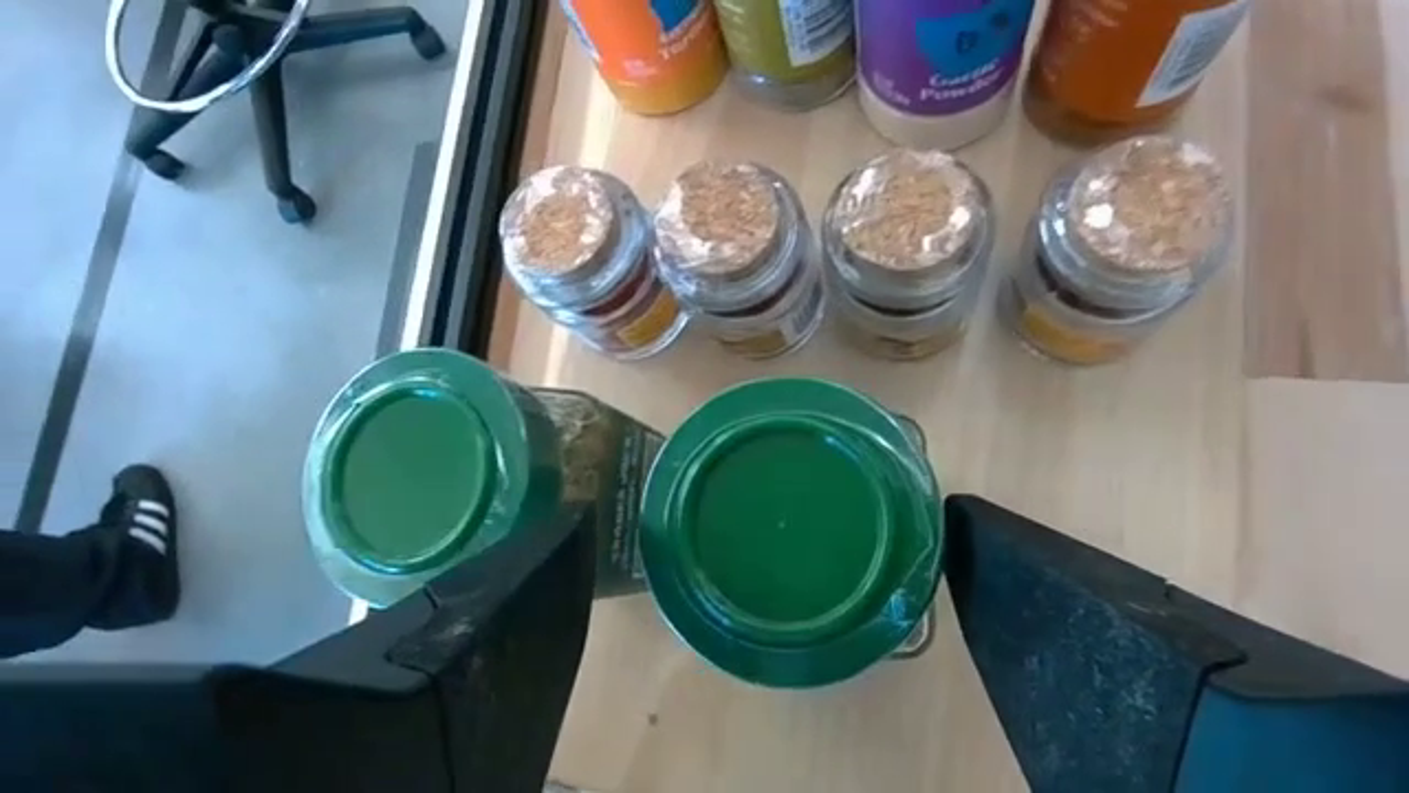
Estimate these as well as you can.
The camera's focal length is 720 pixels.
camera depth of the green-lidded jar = 10.0 cm
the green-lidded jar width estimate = 4.2 cm
